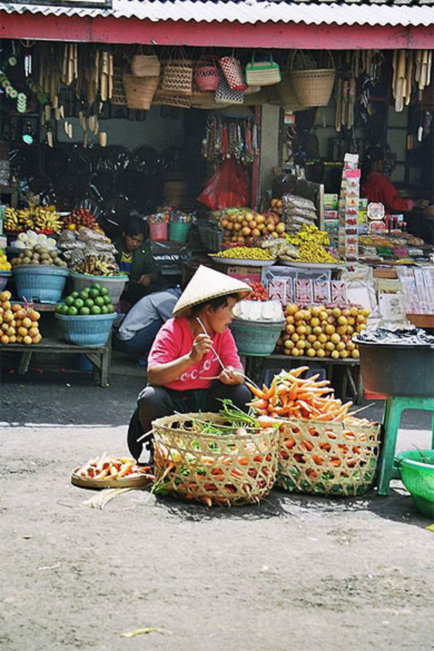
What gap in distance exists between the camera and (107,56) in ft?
34.0

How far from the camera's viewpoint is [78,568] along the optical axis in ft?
16.7

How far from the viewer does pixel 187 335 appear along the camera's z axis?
6.67 m

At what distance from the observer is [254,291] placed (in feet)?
32.3

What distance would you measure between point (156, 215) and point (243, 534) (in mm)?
6929

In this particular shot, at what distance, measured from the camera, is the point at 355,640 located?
173 inches

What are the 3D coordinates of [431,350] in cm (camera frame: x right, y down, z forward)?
(128, 15, 635)

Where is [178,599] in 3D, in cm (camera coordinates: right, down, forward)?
(-17, 121, 474)

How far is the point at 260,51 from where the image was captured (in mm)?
11086

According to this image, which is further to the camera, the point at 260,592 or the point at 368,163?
the point at 368,163

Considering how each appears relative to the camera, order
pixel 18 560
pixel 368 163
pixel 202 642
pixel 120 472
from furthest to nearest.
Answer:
pixel 368 163
pixel 120 472
pixel 18 560
pixel 202 642

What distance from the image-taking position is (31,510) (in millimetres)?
6008

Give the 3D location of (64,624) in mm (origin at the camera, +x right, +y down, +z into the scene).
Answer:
(-632, 1235, 4418)

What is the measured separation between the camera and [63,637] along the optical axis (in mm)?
4293

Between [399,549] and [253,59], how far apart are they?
6.63m

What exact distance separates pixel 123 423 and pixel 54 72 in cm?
406

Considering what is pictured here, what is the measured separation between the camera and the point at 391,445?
650 centimetres

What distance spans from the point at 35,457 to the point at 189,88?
16.3 ft

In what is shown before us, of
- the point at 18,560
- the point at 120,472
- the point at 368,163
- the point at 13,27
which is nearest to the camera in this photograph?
the point at 18,560

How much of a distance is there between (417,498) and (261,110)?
665 centimetres

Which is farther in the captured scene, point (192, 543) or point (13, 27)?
point (13, 27)

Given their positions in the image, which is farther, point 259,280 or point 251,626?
point 259,280

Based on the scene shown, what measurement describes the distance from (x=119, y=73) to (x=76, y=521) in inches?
252
